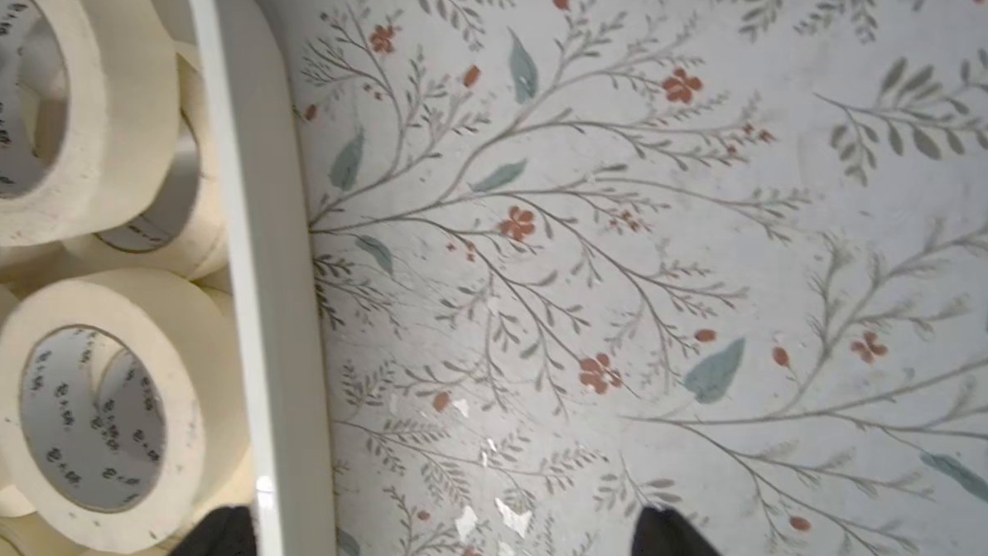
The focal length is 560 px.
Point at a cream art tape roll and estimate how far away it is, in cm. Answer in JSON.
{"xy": [105, 481], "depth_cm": 26.9}
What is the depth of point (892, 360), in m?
0.231
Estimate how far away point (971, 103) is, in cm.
21.5
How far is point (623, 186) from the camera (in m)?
0.250
